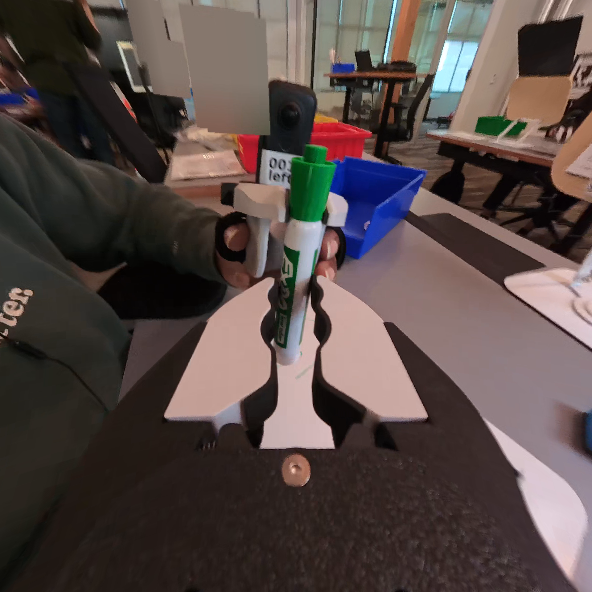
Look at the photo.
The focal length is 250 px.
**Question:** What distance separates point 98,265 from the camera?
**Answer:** 37.2 cm

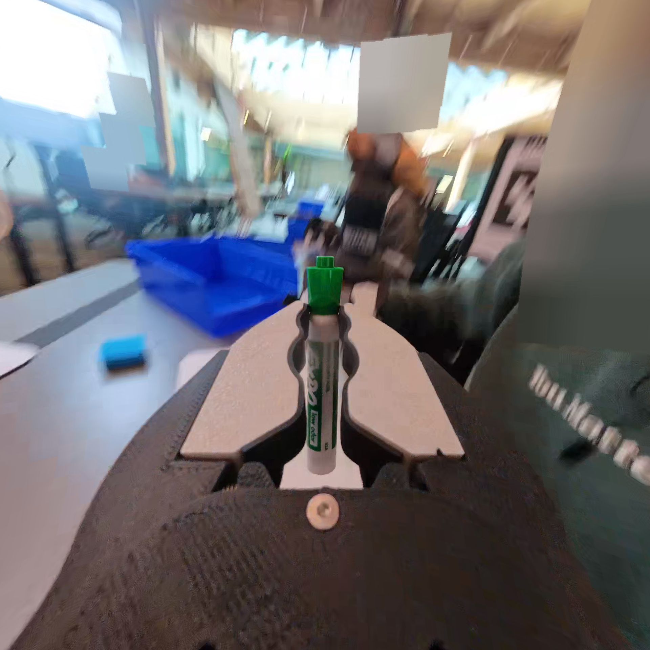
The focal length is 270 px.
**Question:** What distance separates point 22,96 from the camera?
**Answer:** 54.6 cm

